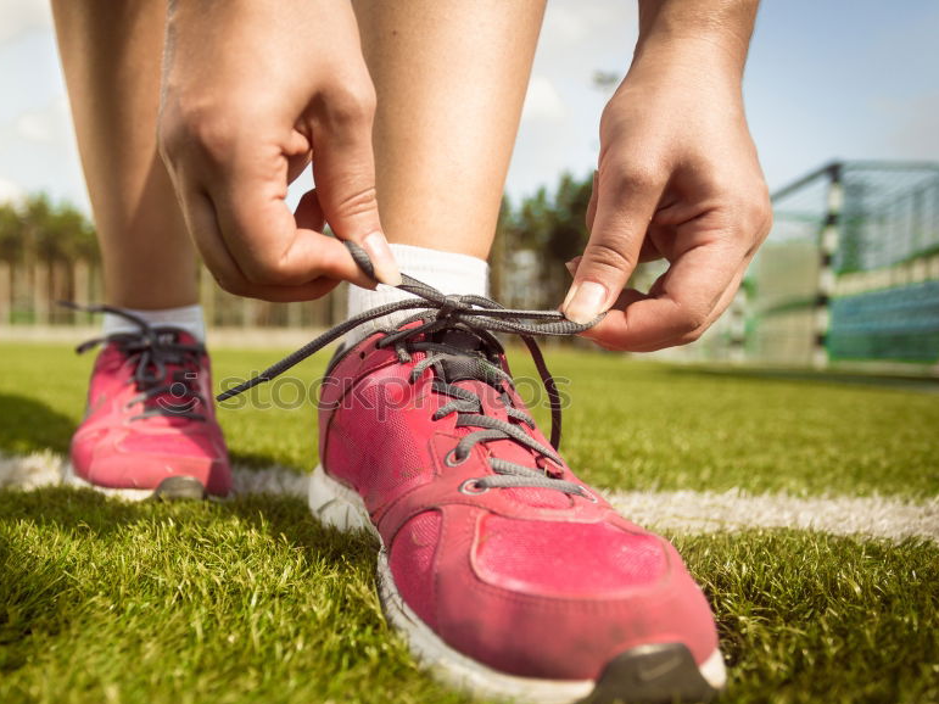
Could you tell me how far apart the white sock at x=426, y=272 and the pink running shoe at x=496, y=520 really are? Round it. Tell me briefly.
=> They're about 6 in apart.
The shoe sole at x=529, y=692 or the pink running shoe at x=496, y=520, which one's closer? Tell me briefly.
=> Looks like the shoe sole.
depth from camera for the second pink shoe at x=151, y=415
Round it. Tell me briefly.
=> Depth: 23 in.
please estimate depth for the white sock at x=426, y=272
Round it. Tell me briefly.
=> 17 in.
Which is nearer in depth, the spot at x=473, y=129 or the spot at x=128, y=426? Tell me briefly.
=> the spot at x=473, y=129
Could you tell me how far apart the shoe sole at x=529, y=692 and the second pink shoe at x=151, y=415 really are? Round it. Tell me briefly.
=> Around 14 in.
